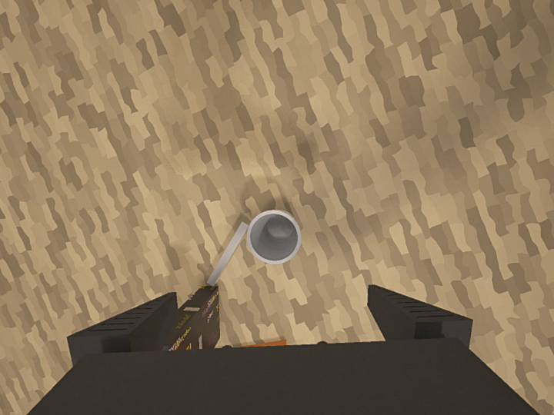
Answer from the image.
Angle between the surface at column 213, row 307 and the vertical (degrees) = 0
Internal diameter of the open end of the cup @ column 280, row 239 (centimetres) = 4.5
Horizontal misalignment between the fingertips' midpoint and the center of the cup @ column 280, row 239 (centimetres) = 1.9
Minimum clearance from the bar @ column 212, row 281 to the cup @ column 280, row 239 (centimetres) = 1.4
